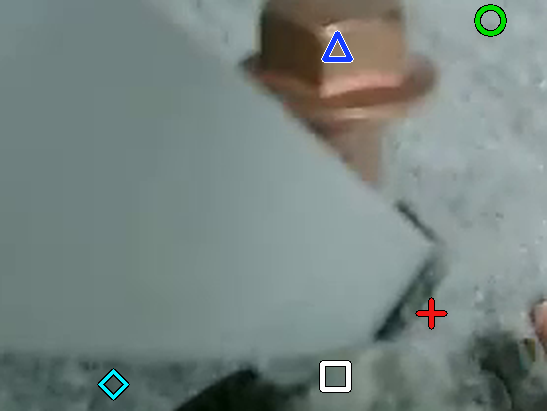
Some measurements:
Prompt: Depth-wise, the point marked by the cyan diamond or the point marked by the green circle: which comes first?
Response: the point marked by the cyan diamond

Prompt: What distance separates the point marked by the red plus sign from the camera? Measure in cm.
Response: 23.2 cm

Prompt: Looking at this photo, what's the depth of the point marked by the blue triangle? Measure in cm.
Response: 9.3 cm

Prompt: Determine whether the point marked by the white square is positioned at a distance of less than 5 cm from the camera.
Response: no

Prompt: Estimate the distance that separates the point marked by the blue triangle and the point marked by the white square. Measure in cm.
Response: 4.5 cm

